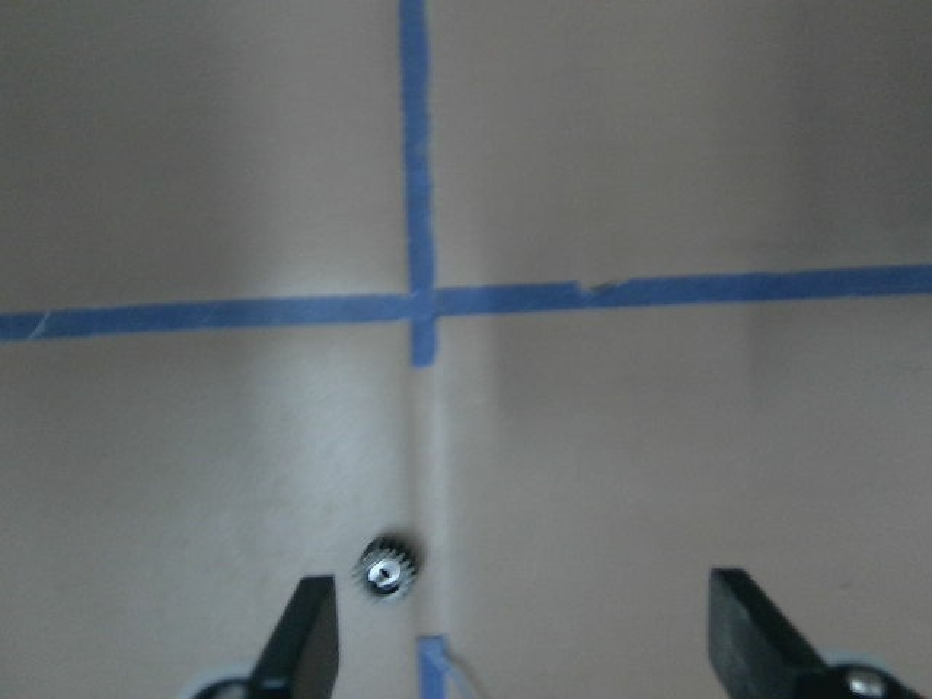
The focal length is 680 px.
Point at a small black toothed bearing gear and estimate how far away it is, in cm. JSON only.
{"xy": [386, 568], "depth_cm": 25.2}
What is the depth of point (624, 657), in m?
0.255
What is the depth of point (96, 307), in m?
0.243
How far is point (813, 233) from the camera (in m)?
0.232
